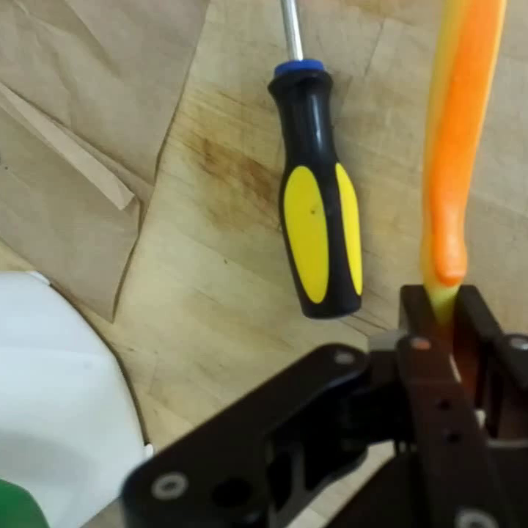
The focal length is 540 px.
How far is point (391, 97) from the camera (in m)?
0.199
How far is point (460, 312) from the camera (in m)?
0.156
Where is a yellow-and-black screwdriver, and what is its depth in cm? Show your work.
Position in the image: (323, 220)
Edge pixels: (281, 181), (346, 172)
Size in pixels = sqrt((346 - 281)**2 + (181 - 172)**2) = 66 px
Real size ~ 2.5 cm
Distance = focal length * real size / size in pixels = 540 * 2.5 / 66 = 20.5 cm
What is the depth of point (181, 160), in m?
0.247
